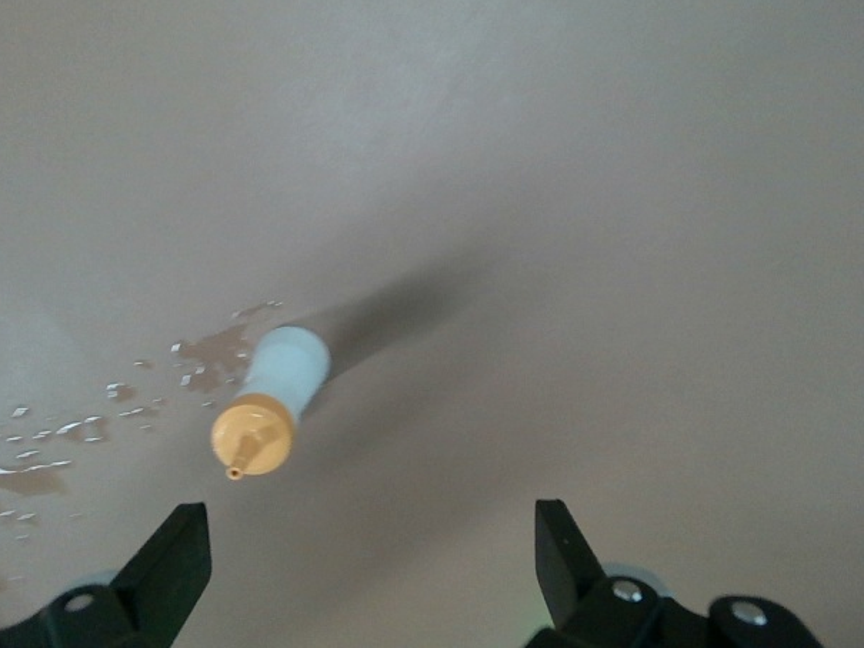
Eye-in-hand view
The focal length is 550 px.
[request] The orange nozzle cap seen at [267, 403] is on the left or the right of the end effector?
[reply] To bring the tool in line with the orange nozzle cap seen at [267, 403], nudge it left.
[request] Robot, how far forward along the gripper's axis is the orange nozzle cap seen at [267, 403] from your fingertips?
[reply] In the gripper's forward direction, the gap from the tips to the orange nozzle cap seen at [267, 403] measures 215 millimeters.
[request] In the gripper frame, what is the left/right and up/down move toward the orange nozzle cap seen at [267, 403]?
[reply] Aligning the claw with the orange nozzle cap seen at [267, 403] in the gripper's own frame takes 85 millimeters to the left and 31 millimeters down.
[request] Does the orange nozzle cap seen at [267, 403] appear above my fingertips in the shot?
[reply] Yes.
